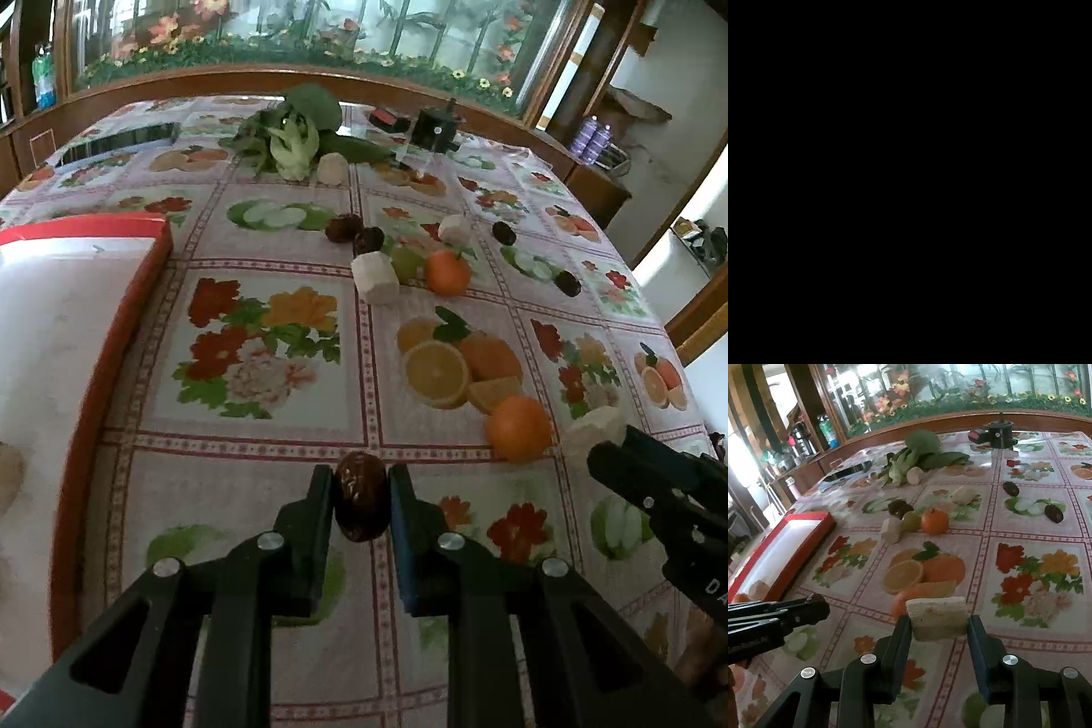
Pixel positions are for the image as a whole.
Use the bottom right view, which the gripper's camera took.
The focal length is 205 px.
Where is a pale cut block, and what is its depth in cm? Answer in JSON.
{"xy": [938, 619], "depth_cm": 11.5}
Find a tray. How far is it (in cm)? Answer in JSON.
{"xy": [805, 552], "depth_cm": 26.9}
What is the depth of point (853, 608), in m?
0.203
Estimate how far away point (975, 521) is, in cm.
24.8
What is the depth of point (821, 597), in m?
0.175
